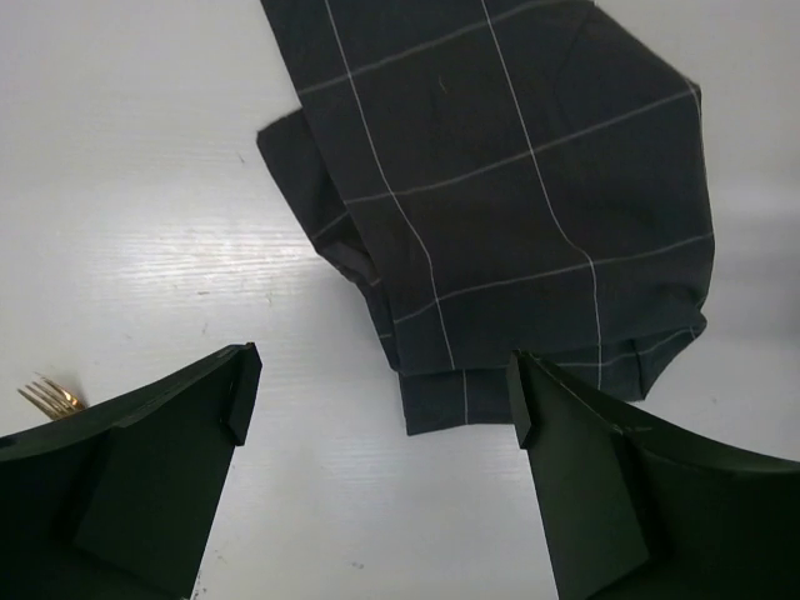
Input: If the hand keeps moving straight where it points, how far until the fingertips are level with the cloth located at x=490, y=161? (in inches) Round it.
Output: 8
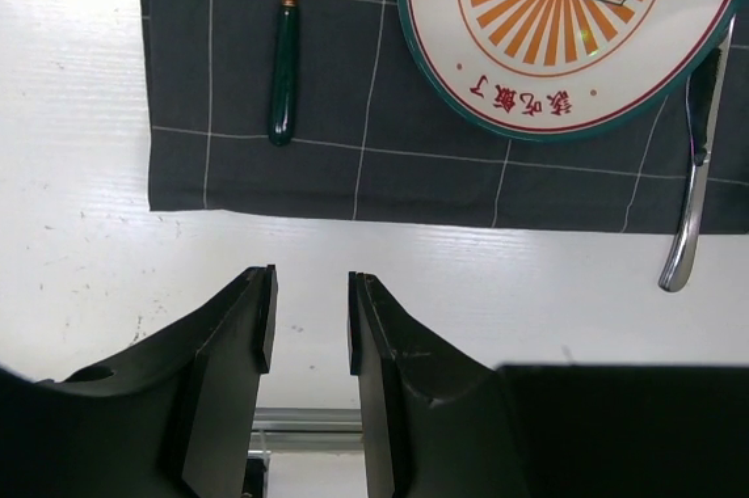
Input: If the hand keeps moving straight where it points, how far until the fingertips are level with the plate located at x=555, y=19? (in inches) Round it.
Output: 8
